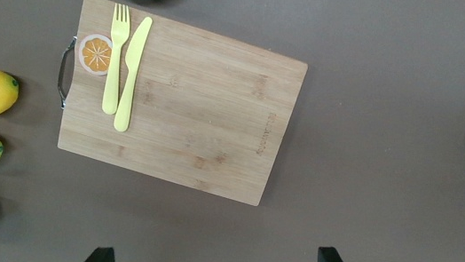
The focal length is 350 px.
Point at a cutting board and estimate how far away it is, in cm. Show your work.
Position in the image: (182, 99)
Edges: (60, 66), (282, 136)
Size in pixels = √((282 - 60)² + (136 - 66)²) = 233 px
Physical size ≈ 35.0 cm
Depth = focal length × physical size / size in pixels = 350 × 35.0 / 233 = 52.6 cm
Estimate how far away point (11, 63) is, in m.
0.514
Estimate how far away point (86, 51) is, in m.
0.493
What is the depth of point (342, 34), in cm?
49.8
